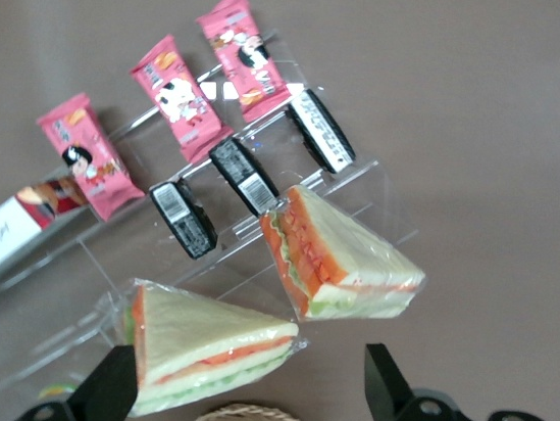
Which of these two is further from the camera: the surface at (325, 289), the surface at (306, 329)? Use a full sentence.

Between the surface at (325, 289) and the surface at (306, 329), the greater distance from the camera belongs to the surface at (306, 329).

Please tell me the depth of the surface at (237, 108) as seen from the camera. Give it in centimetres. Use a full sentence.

The camera is separated from the surface at (237, 108) by 46.3 centimeters.

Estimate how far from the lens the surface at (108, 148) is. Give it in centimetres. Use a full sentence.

The surface at (108, 148) sits 41.0 centimeters from the camera.

